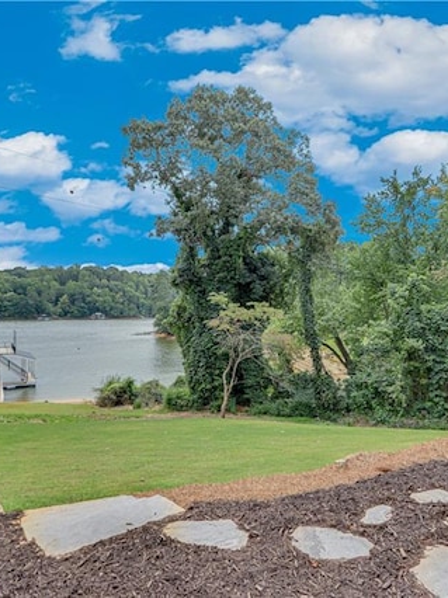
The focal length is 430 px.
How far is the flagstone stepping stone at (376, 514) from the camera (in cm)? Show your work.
Endpoints: (361, 518), (391, 516)
True size: about 19.1 cm
Size in the image = sqrt((391 - 361)^2 + (518 - 516)^2) = 30 px
Depth = focal length * true size / size in the image = 430 * 19.1 / 30 = 273.8 cm
